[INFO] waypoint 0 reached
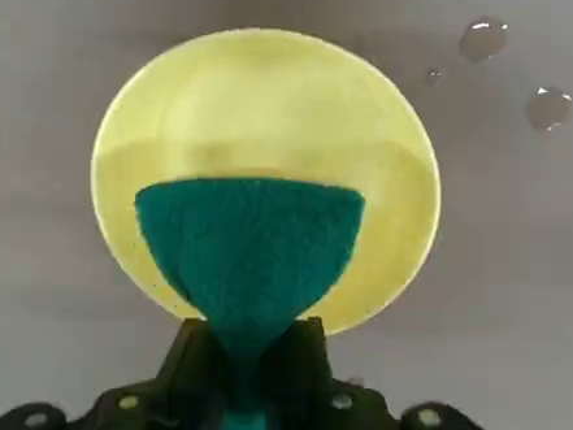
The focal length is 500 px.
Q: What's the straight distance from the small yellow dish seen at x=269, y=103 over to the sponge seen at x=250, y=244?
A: Approx. 7.7 cm.
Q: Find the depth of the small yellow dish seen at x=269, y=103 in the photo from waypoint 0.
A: Approx. 18.9 cm.
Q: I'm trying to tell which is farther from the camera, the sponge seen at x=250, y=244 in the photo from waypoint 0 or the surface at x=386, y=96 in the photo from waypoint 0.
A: The surface at x=386, y=96 in the photo from waypoint 0.
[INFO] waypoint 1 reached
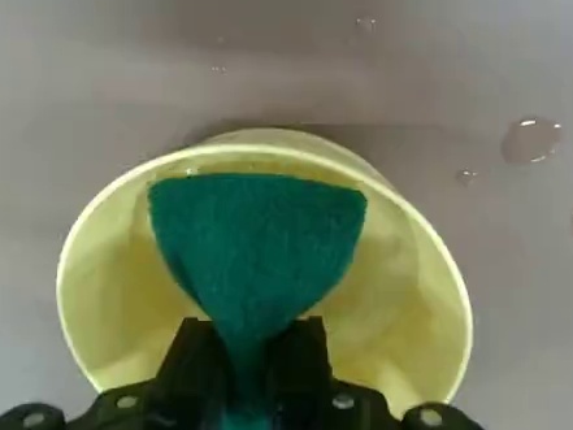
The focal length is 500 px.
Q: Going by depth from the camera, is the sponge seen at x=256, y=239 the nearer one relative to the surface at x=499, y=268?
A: Yes.
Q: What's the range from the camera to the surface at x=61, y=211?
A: Approx. 18.7 cm.
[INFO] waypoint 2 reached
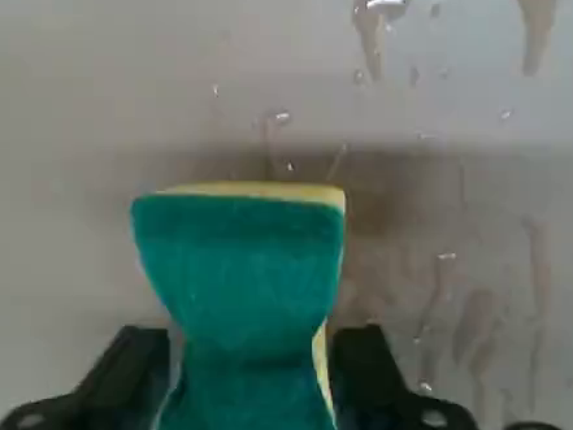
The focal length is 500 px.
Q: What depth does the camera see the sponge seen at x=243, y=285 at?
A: Approx. 12.9 cm.
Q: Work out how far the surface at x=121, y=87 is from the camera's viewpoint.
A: Approx. 17.5 cm.
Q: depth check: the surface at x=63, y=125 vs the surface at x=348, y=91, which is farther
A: The surface at x=63, y=125.
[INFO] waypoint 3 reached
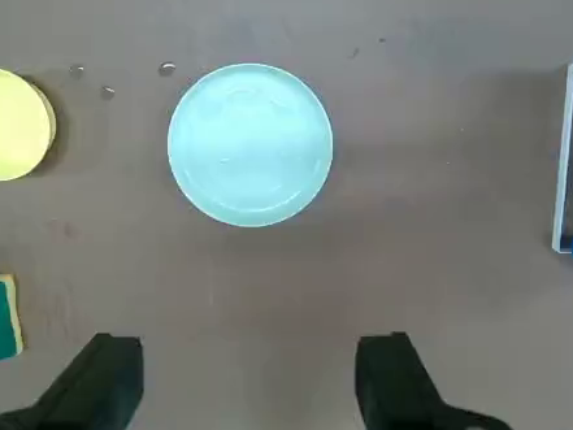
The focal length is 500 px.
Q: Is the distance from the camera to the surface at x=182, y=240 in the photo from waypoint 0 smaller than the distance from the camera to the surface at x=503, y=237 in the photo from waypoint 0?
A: Yes.
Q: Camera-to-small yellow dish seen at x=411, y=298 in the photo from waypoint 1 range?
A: Approx. 17.0 cm.
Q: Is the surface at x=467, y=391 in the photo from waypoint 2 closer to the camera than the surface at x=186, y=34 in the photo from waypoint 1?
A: No.
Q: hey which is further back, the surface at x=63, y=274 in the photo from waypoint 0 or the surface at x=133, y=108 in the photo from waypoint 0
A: The surface at x=63, y=274 in the photo from waypoint 0.
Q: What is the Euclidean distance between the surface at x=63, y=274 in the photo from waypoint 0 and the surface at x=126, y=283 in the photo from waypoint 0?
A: Approx. 3.2 cm.
